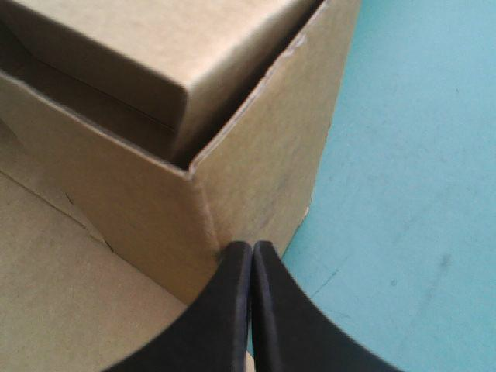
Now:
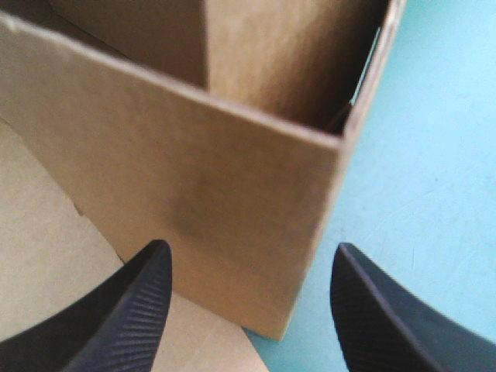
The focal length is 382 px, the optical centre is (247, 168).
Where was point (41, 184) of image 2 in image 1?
out of view
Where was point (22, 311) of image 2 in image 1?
out of view
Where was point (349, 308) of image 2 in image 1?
on the gripper
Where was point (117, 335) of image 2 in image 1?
on the gripper
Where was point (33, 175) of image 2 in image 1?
out of view
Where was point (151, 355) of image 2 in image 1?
on the gripper
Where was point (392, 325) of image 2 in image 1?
on the gripper
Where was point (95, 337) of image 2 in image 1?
on the gripper
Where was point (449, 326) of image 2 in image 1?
on the gripper
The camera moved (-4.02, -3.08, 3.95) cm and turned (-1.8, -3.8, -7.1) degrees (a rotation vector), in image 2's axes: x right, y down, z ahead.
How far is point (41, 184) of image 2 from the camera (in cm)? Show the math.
Same point in image 1: out of view, so can't triangulate
Depth by eye ≈ 26.2 cm
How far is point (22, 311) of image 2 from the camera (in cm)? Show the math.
Same point in image 1: out of view, so can't triangulate
Depth by eye ≈ 22.4 cm
